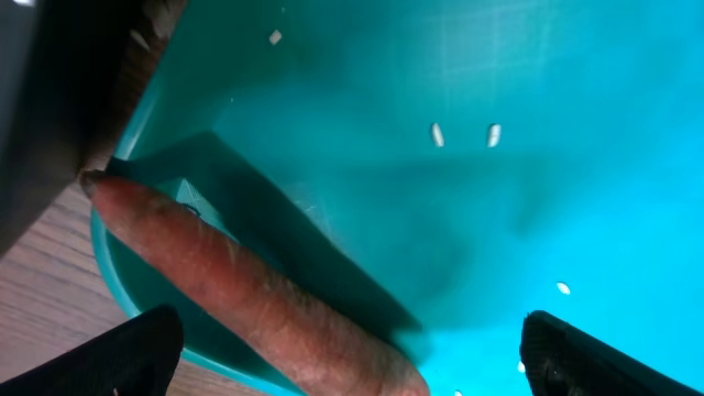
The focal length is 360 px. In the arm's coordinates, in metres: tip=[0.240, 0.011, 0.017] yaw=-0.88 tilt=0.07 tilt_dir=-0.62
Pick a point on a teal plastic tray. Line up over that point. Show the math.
Teal plastic tray: pixel (433, 235)
Spot straight below the gripper: (345, 271)
Gap right in the picture ≈ 0.027 m
Gap up in the picture ≈ 0.013 m
Picture right, in the arm's axes = (cos(yaw), sin(yaw)) = (cos(-0.88), sin(-0.88)) = (0.637, -0.771)
Picture up, in the arm's axes = (-sin(yaw), cos(yaw)) = (0.771, 0.637)
Move = gap right × picture right + gap up × picture up = 0.027 × (0.637, -0.771) + 0.013 × (0.771, 0.637) = (0.027, -0.013) m
New position = tip + move = (0.240, 0.011) + (0.027, -0.013) = (0.267, -0.002) m
Length of the move = √(0.027² + (-0.013)²) = 0.030 m
Lined up to begin with (within 0.02 m)? 0.030 ≥ 0.02, so no
